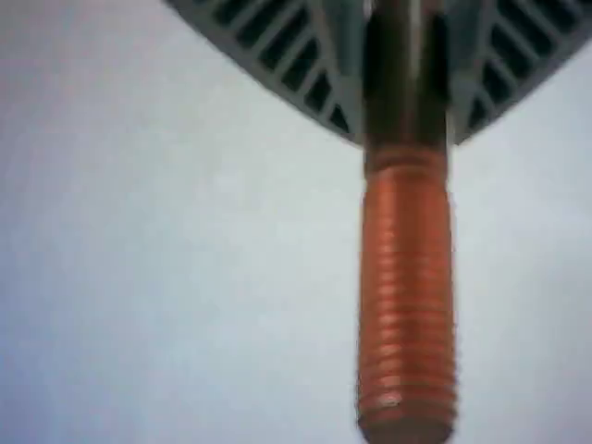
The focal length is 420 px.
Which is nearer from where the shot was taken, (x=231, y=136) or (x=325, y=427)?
(x=231, y=136)

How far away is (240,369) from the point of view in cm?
22.5

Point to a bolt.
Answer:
(406, 306)

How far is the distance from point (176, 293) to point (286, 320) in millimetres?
55

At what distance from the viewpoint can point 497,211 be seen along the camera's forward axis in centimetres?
17.6

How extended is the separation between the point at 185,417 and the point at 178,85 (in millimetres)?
185

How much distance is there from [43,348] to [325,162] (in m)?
0.175

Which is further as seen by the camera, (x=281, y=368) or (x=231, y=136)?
(x=281, y=368)

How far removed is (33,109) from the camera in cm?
15.9

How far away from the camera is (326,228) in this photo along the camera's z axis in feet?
0.597

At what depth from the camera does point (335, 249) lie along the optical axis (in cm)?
18.7

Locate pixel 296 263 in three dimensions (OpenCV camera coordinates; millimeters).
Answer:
(5, 21, 191)

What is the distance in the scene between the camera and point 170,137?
163 mm

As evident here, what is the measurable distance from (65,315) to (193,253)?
0.251 feet

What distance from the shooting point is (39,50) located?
0.148 metres

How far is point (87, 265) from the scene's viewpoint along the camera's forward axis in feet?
0.634

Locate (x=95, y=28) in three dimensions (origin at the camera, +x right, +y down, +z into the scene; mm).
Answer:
(-65, -64, 144)
